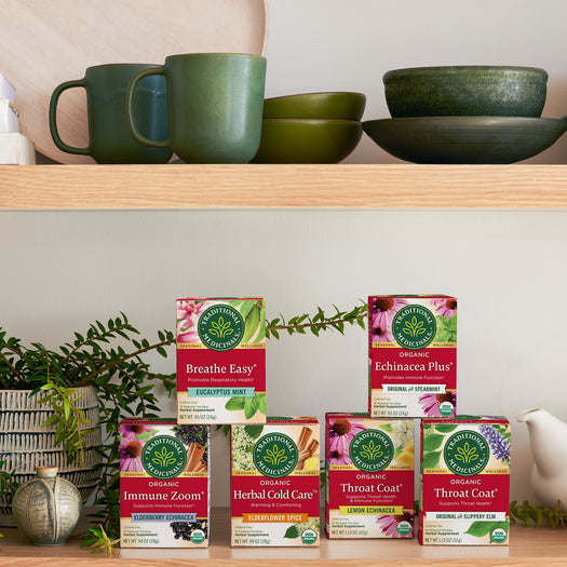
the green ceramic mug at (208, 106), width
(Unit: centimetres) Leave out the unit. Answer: 12.5
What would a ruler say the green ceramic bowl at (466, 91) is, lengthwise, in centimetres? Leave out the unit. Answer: 15.2
